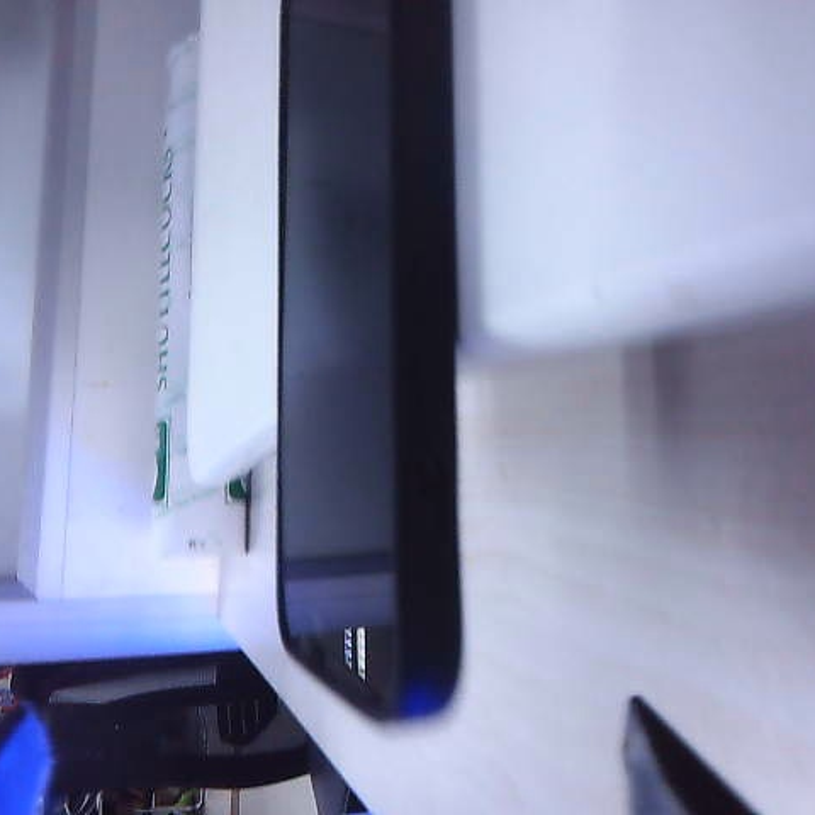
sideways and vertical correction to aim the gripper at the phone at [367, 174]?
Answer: Shift it 0.0 inches right and 1.9 inches up.
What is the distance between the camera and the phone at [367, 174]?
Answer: That's 5.0 inches.
